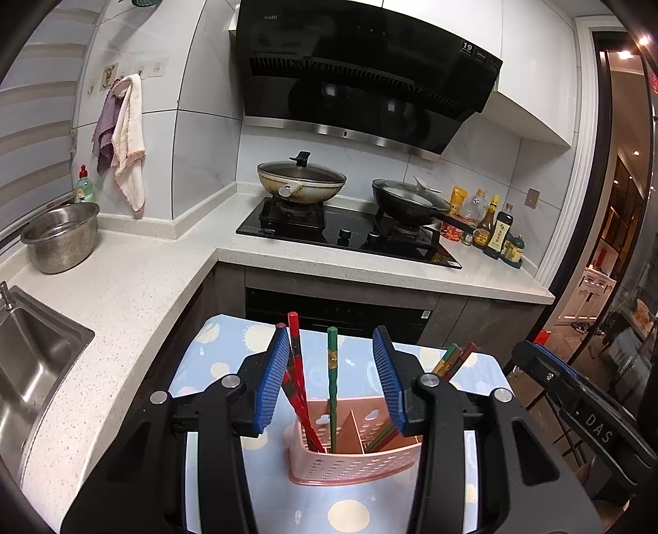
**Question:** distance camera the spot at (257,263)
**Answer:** 25.5 in.

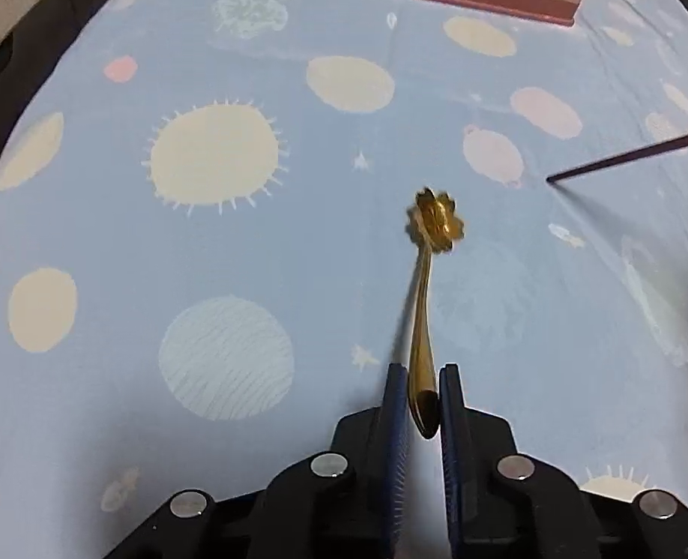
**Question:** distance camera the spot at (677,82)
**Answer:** 12.4 in.

